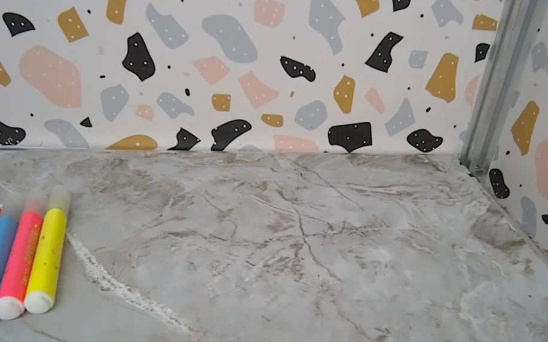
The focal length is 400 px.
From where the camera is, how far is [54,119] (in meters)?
0.491

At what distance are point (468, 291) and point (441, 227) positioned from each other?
80 millimetres

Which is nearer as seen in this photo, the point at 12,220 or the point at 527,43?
the point at 12,220

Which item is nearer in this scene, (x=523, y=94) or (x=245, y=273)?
(x=245, y=273)

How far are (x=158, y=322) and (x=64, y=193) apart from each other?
0.594ft

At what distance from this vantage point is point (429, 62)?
48.0cm

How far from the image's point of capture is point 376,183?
0.418 m

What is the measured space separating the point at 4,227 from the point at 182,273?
5.44 inches

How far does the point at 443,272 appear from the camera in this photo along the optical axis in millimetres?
298

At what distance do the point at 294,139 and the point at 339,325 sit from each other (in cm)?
29.0

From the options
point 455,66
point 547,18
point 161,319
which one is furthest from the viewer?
point 455,66

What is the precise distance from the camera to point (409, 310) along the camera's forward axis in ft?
0.869

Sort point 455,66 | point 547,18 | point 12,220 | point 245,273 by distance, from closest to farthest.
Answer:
point 245,273
point 12,220
point 547,18
point 455,66

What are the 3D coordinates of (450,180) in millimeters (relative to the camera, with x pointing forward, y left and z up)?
(430, -197, -11)

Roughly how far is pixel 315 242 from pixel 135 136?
274 millimetres

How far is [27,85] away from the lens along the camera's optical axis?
1.558 ft

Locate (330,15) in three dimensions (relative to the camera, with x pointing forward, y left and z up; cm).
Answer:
(45.7, -6.3, 15.2)

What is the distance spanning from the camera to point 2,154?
44.6 centimetres

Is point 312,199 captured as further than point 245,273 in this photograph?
Yes

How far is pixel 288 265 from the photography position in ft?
0.996

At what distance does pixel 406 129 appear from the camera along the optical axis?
0.512 metres

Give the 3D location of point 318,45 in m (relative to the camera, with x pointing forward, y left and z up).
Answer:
(0.469, -0.052, 0.126)

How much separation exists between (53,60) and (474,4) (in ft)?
1.489
